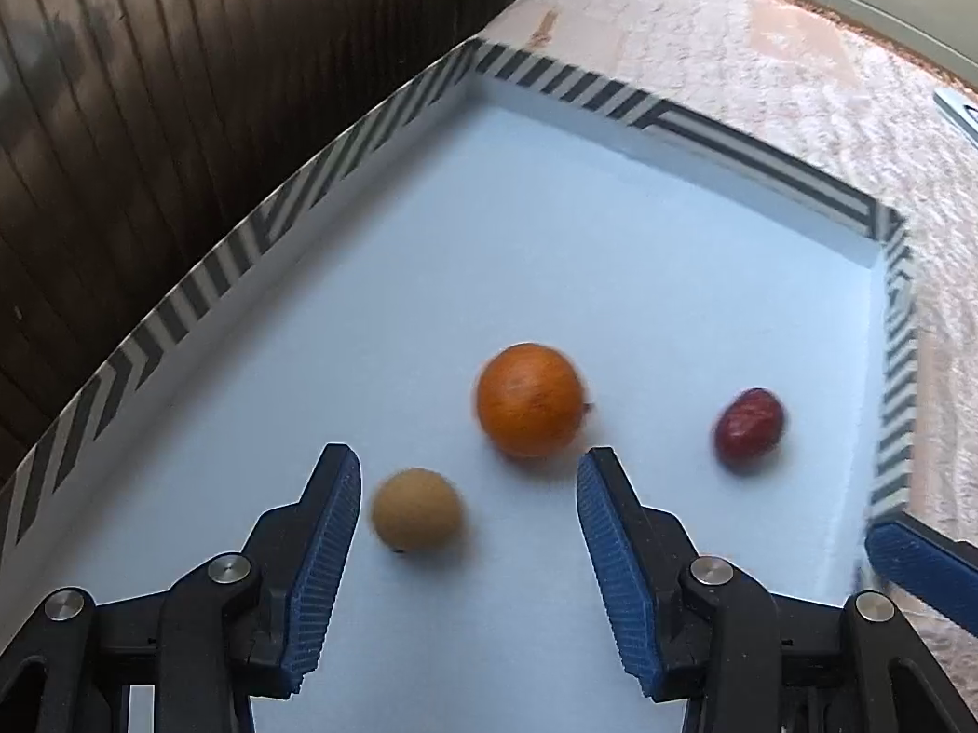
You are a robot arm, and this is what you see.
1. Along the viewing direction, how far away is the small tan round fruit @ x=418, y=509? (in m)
0.139 m.
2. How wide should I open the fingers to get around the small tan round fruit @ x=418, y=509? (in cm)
2.3 cm.
